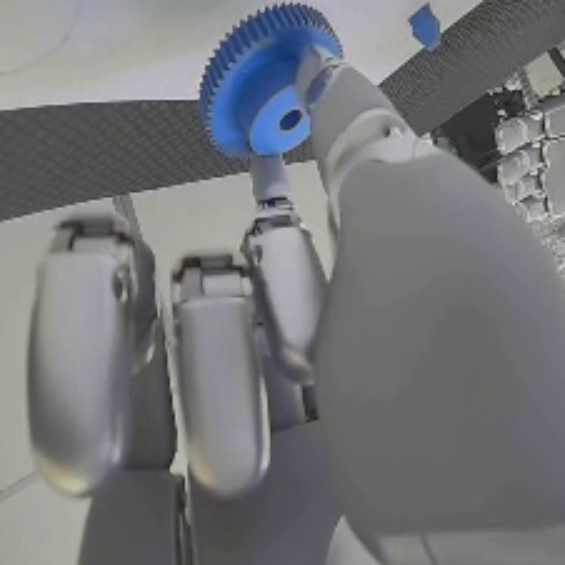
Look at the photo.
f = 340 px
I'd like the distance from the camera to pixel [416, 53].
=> 27.0 cm
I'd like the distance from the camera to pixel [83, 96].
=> 15.0 cm
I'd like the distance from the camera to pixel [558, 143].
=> 20.7 cm
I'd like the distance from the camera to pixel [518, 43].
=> 33.1 cm
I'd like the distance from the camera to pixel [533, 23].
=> 28.4 cm
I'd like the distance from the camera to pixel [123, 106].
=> 18.0 cm
